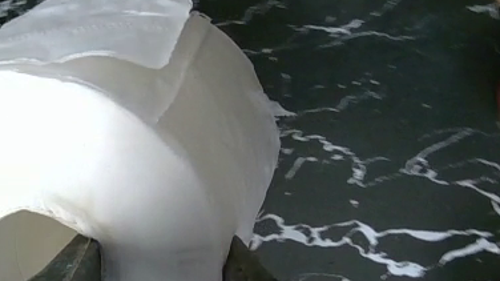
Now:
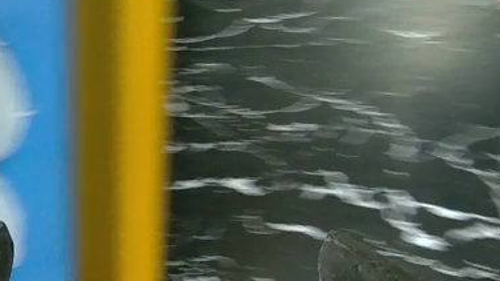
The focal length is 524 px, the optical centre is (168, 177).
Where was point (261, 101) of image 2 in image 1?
hidden
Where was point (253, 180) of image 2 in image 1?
hidden
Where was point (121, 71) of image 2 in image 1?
out of view
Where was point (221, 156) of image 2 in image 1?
hidden
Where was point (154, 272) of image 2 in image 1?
out of view
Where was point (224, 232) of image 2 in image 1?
out of view
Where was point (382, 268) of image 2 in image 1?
on the gripper
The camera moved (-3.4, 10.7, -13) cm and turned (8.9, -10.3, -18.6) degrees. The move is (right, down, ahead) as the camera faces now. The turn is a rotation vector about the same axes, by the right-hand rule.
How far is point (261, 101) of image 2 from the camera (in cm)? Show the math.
In image 1: hidden, so can't triangulate
Depth ≈ 45.9 cm
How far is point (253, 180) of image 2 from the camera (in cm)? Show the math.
In image 1: hidden, so can't triangulate
Depth ≈ 48.2 cm
